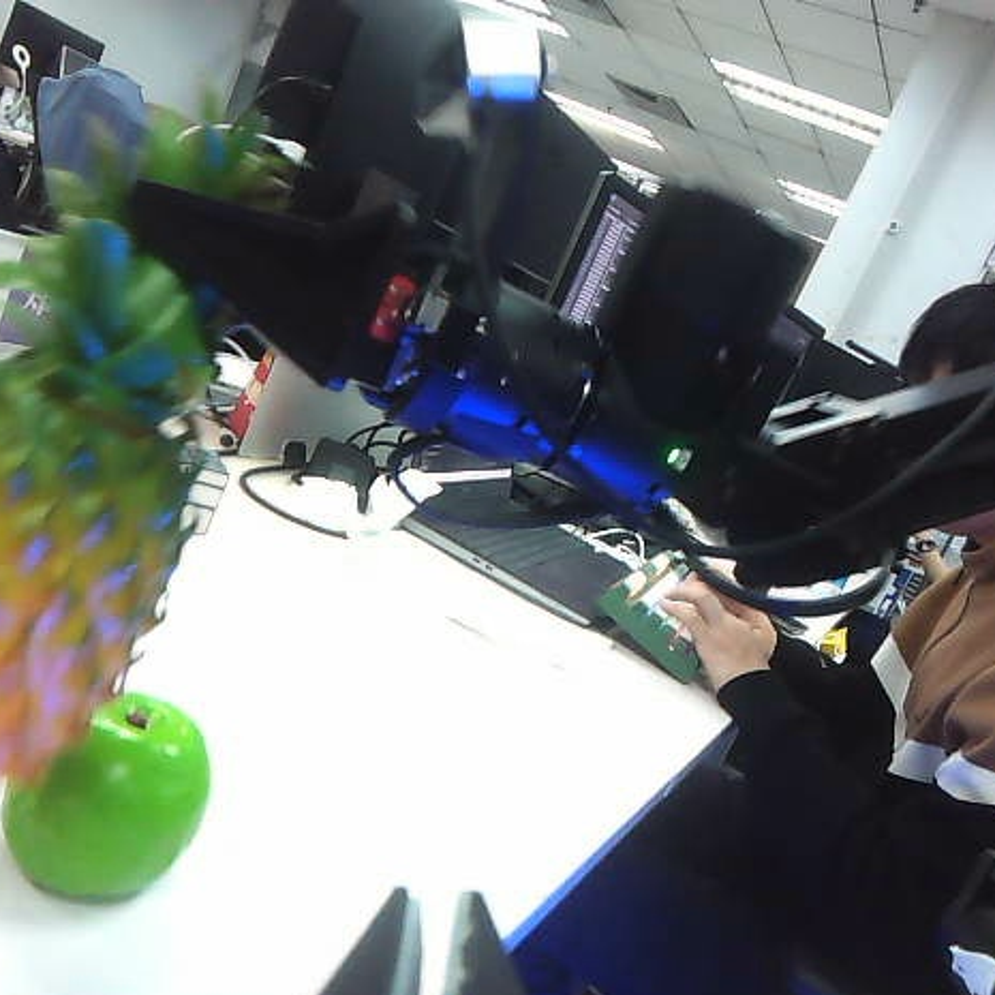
> sideways offset the green apple at column 108, row 818 vs gripper
Answer in millimetres. A rough figure will do. Format: JSON Positive means left.
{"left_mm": 159}
> You're trying to reach the pineapple at column 7, row 536. Move left or right? Format: JSON
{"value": "left"}
> How far forward of the tool tip is the green apple at column 108, row 818, along the tool axis in millimetres? A rough figure will do. Format: JSON
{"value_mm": 211}
> Quick check: fingertips to the pineapple at column 7, row 536, along the approach axis, how far in millimetres? A rough figure will do. Format: JSON
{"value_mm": 165}
